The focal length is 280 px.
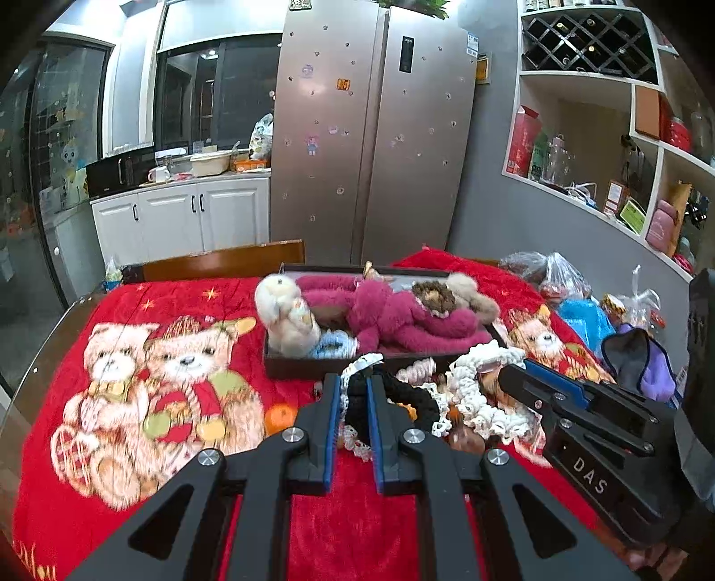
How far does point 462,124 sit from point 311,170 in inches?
29.86

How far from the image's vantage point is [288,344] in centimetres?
28.9

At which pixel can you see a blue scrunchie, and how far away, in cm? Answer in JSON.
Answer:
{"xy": [332, 343], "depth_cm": 34.0}

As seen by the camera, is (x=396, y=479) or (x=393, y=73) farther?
(x=393, y=73)

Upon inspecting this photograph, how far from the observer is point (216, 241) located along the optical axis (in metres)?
1.553

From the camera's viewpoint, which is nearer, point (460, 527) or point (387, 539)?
point (460, 527)

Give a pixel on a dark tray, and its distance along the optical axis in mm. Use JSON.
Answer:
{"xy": [286, 365], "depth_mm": 292}

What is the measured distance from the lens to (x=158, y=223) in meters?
1.370

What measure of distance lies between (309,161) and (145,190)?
1.116 metres

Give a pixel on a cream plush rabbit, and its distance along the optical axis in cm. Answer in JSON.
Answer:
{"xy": [286, 313], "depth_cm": 28.7}

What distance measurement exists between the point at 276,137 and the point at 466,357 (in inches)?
45.06

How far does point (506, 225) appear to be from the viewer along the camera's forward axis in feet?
3.293

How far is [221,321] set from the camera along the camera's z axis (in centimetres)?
37.5

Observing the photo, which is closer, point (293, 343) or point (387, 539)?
point (387, 539)

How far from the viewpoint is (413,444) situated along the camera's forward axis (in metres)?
0.075

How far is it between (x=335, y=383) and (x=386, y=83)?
125.2 centimetres

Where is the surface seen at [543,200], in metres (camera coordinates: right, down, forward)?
(0.714, -0.402, 0.779)

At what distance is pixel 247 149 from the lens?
58.25 inches

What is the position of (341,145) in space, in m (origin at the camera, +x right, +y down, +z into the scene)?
(-0.043, -0.694, 1.022)

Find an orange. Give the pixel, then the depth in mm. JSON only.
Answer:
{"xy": [279, 418], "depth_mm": 237}

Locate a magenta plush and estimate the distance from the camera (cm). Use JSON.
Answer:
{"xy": [393, 313], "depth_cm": 34.1}

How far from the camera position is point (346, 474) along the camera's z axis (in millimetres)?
222
